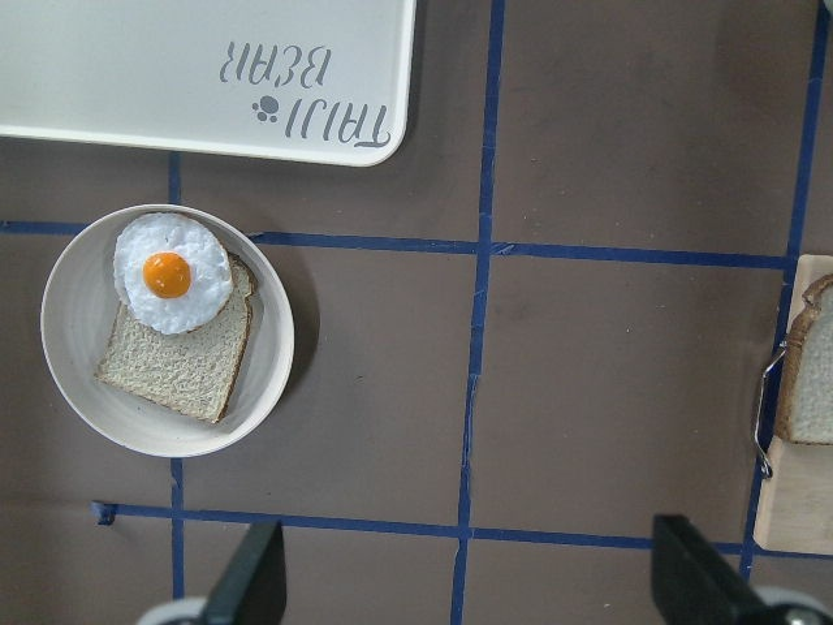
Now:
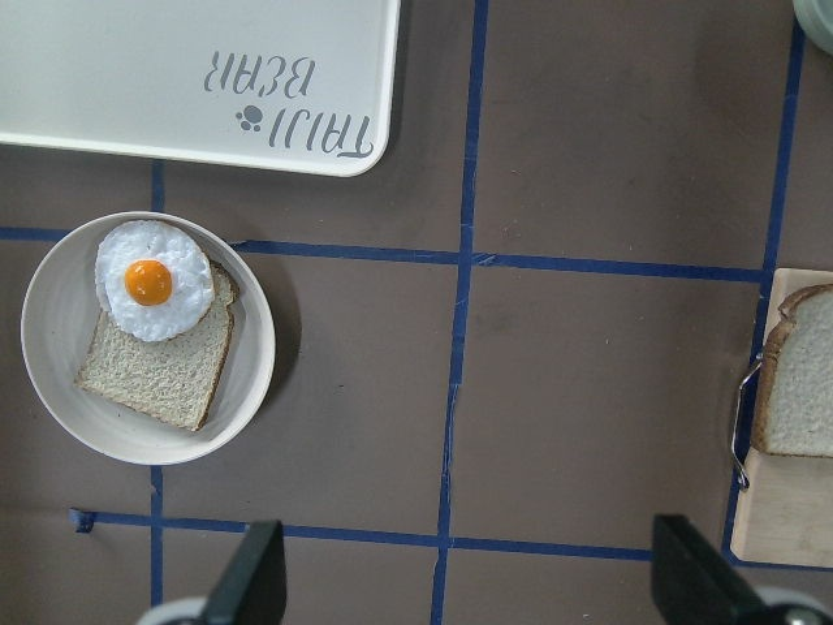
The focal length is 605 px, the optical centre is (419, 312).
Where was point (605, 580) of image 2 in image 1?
[627, 570]
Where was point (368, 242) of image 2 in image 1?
[386, 233]
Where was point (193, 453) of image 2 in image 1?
[213, 446]
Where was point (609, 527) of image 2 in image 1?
[630, 518]
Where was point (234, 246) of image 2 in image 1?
[252, 238]
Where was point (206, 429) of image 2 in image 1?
[226, 421]
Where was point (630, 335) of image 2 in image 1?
[651, 323]
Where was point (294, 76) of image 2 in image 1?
[310, 65]
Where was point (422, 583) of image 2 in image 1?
[442, 574]
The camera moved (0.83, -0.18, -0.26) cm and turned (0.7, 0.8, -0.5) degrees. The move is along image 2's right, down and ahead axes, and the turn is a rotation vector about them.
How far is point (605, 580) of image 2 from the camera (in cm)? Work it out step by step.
In image 1: (627, 570)
Lens distortion: small
Without the rotation = (627, 570) rotated by (-0.7, -0.8, 0.5) degrees = (616, 579)
Disparity in x = 616 - 605 = 11 px
Pixels from centre = 616 - 419 = 197 px
Depth = (focal length * move right - pixels from centre * move ahead) / disparity = (605 * 0.83 - 197 * (-0.26)) / 11 = (502.15 - (-51.22)) / 11 = 553.37 / 11 = 50.3 cm
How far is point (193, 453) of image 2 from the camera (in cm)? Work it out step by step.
In image 1: (213, 446)
Lens distortion: small
Without the rotation = (213, 446) rotated by (-0.7, -0.8, 0.5) degrees = (202, 453)
Disparity in x = 202 - 193 = 9 px, too small to triangulate
Depth ≈ 47.8 cm
